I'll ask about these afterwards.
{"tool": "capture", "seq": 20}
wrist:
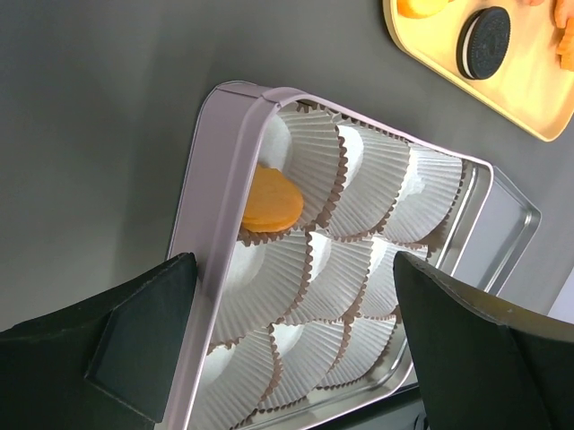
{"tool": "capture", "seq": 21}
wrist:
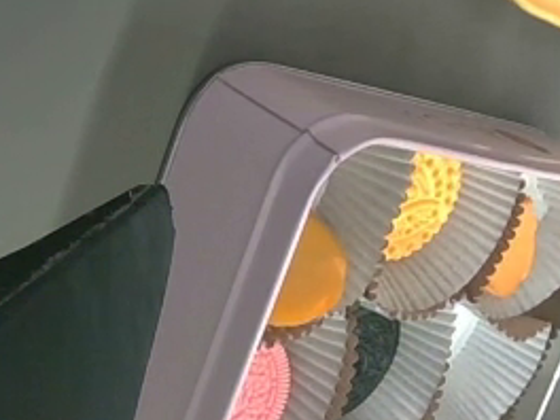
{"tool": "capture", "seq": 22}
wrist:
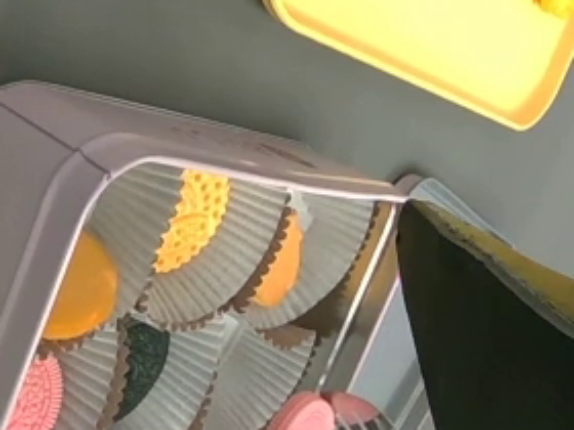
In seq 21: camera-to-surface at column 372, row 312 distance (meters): 0.26
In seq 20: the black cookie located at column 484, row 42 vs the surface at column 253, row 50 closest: surface at column 253, row 50
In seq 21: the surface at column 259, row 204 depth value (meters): 0.20
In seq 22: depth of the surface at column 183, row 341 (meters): 0.28
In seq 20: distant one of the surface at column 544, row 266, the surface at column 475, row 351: surface at column 544, row 266
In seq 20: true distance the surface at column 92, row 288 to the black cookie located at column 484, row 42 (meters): 0.29
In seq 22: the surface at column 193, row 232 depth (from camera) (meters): 0.29
